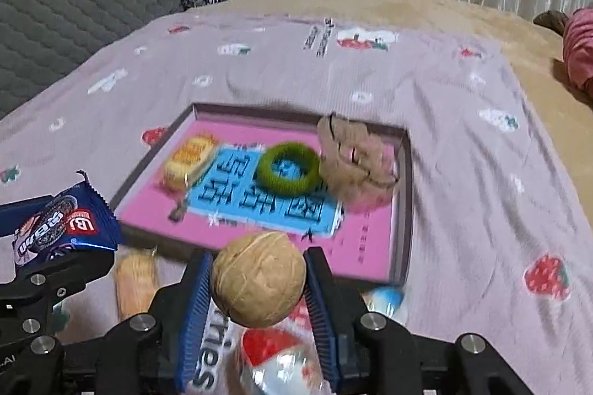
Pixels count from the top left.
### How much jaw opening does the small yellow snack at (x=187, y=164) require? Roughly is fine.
4 centimetres

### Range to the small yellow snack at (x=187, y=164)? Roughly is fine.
38 centimetres

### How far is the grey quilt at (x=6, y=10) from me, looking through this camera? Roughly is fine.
56 centimetres

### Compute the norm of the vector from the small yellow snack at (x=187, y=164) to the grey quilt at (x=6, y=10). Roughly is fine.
64 centimetres

